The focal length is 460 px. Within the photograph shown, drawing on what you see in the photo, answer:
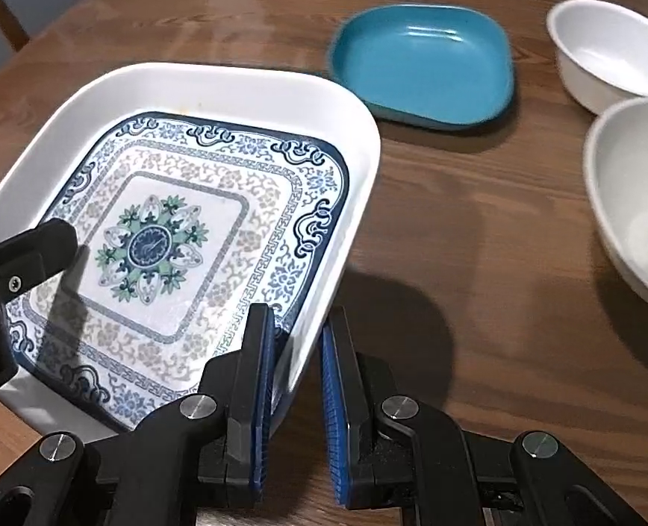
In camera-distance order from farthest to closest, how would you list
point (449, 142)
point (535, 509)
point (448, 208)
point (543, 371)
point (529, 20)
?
point (529, 20) > point (449, 142) > point (448, 208) > point (543, 371) > point (535, 509)

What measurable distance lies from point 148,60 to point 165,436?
0.394 meters

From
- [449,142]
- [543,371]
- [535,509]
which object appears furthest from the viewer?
[449,142]

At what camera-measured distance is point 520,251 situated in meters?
0.237

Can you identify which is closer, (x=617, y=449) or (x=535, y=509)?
(x=535, y=509)

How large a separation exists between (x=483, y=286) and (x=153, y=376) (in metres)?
0.169

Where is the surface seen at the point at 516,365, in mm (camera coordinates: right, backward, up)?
(94, -208, -52)

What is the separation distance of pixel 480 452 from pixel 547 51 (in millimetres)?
350

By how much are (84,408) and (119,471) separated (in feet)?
0.247

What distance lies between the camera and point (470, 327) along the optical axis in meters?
0.221

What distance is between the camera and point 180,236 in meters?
0.150

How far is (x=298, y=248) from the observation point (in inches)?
5.52

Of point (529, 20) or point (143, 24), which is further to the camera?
point (143, 24)

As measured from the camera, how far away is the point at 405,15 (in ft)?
1.070

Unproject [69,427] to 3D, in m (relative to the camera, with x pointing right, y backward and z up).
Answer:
(-0.078, -0.123, -0.055)

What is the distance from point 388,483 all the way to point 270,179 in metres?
0.110

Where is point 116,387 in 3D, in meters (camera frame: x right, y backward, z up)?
(-0.063, -0.129, -0.040)

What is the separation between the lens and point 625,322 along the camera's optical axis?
207 millimetres

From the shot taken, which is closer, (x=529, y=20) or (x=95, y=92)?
(x=95, y=92)

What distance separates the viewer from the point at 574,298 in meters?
0.219

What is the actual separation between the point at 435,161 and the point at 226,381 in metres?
0.221

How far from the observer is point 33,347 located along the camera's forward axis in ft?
0.454

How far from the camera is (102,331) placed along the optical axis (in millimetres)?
138
